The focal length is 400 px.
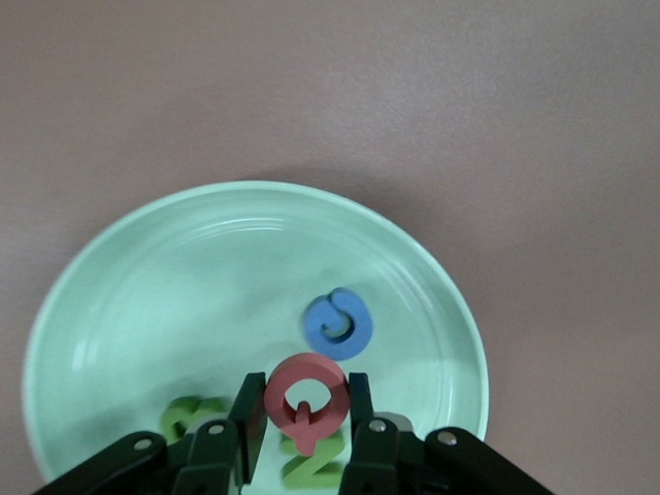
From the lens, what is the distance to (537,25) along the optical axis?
16.7cm

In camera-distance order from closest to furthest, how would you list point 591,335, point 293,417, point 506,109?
point 293,417 < point 506,109 < point 591,335

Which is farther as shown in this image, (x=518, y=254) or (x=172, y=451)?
(x=518, y=254)

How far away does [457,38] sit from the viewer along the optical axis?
16.8cm

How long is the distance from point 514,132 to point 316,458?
0.18 m

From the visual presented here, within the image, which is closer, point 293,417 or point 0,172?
point 293,417

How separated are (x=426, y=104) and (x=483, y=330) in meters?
0.11

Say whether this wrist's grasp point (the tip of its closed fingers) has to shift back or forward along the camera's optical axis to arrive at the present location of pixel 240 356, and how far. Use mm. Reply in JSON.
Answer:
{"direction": "forward", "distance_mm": 26}

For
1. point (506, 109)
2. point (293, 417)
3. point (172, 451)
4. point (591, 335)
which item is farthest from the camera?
point (591, 335)

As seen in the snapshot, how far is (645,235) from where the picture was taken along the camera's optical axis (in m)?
0.18

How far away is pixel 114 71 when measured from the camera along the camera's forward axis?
16.8 cm

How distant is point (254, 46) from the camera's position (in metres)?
0.17

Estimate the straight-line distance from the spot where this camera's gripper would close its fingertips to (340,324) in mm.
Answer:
35

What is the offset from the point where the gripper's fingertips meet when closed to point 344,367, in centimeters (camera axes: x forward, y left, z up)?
(2.8, -1.7, 0.3)

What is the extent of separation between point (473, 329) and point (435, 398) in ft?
0.16

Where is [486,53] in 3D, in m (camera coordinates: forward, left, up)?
(0.169, -0.066, 0.084)

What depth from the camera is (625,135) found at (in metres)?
0.18

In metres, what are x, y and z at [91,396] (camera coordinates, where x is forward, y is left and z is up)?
(0.185, 0.113, -0.069)

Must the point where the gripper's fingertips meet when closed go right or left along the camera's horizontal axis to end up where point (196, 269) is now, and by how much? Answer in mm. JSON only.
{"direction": "left", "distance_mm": 51}

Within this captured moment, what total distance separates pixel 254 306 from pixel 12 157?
0.12 metres

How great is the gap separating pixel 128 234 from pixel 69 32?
8.9 centimetres

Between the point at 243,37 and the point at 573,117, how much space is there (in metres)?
0.15

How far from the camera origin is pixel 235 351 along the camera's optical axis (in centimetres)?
19.0

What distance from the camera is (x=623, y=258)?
0.615ft

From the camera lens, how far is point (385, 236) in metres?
0.16

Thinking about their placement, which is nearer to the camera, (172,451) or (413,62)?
(172,451)

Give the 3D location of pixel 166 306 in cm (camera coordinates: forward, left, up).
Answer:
(18.4, 7.7, -2.7)
